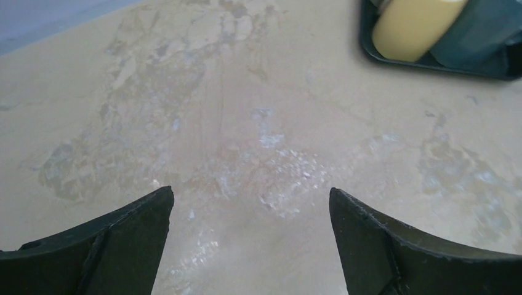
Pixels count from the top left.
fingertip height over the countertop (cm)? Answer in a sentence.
I'd estimate 18.1 centimetres.
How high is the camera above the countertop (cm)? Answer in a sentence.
It's 33.1 centimetres up.
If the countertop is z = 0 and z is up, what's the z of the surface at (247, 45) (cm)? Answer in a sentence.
It's 0.0 centimetres up.
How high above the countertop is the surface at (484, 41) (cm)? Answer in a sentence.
It's 4.8 centimetres up.
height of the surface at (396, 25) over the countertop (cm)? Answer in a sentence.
It's 6.0 centimetres up.
